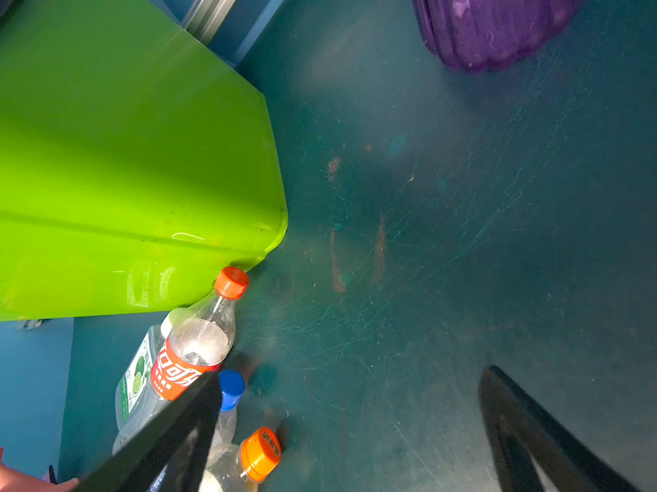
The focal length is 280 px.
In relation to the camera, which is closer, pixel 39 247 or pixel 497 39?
pixel 497 39

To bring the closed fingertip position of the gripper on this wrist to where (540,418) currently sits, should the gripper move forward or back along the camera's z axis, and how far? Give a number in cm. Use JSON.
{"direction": "back", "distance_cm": 2.8}

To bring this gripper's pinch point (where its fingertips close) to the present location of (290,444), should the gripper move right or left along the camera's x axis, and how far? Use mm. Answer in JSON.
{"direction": "left", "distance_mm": 36}

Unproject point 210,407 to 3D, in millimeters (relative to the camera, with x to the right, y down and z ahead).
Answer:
(-38, 49, 96)

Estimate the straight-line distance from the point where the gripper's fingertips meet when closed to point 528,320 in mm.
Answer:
124

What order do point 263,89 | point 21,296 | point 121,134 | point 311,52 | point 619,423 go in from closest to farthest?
1. point 619,423
2. point 121,134
3. point 21,296
4. point 311,52
5. point 263,89

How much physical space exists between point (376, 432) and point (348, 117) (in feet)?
0.829

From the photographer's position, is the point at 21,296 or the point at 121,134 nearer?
the point at 121,134

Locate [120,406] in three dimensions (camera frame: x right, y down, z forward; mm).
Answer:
(-265, 191, 384)

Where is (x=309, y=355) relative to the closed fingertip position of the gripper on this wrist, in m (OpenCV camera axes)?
(-0.019, 0.046, 0.155)

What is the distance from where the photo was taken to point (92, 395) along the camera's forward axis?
1.923ft

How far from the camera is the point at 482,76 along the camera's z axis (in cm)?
18.9

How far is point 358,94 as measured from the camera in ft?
0.864

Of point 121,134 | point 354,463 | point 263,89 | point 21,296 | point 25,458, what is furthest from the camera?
point 25,458

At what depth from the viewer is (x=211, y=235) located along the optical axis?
0.810 feet

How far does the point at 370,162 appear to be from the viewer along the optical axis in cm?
24.1

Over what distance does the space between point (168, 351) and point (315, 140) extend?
9.84 inches

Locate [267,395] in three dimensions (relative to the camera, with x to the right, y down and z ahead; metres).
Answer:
(-0.058, 0.133, 0.280)

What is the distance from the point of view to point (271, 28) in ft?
1.289

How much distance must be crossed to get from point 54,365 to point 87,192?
0.794 m

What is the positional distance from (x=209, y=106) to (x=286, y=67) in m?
0.138

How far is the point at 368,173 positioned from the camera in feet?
0.790

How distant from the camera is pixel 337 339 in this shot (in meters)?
0.237

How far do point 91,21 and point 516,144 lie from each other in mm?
309

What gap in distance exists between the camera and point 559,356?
0.144 meters

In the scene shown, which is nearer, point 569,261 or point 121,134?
point 569,261

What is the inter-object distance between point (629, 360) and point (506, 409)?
0.105 meters
